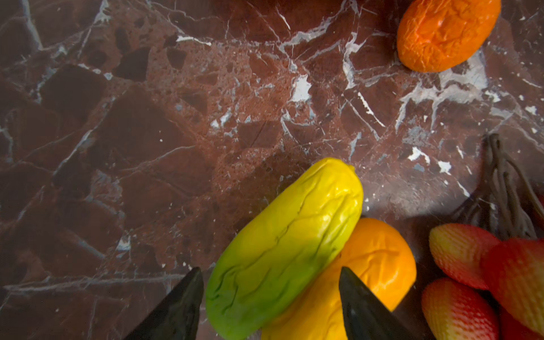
- Is the orange ball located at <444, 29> farther from the left or right edge of the photo?
= left
- If a gradient fades the image to black at its bottom edge, which of the strawberry located at <459, 243> or the orange ball would be dimmed more?
= the strawberry
